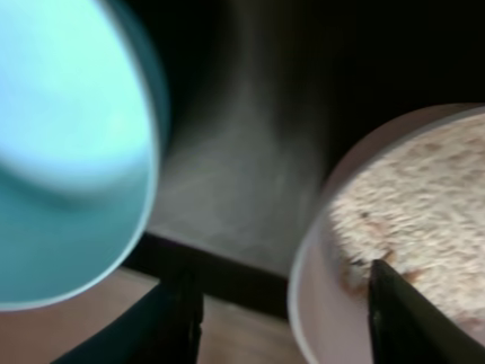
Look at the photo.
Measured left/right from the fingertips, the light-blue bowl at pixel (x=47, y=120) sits 9.2 centimetres left.
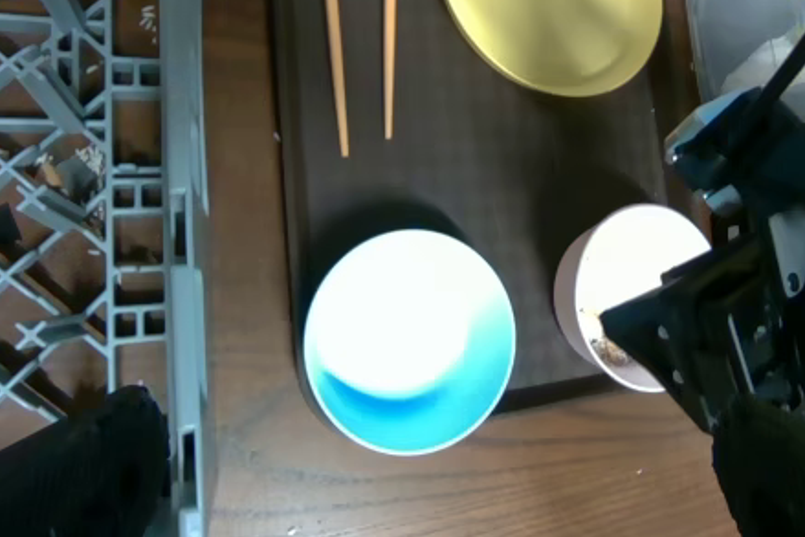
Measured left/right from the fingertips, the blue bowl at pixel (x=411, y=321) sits 1.7 centimetres left.
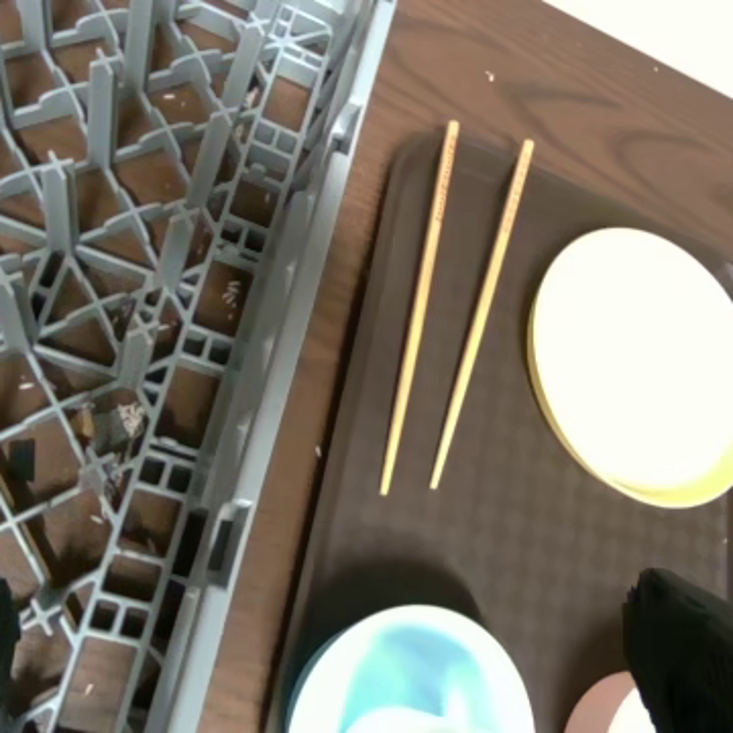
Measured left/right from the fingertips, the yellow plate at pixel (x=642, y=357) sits 21.7 centimetres right.
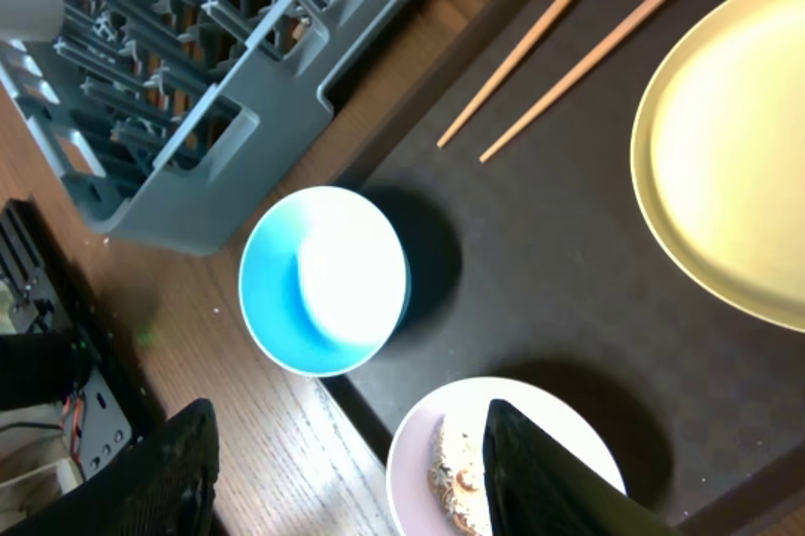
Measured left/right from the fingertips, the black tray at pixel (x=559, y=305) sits 12.6 centimetres right.
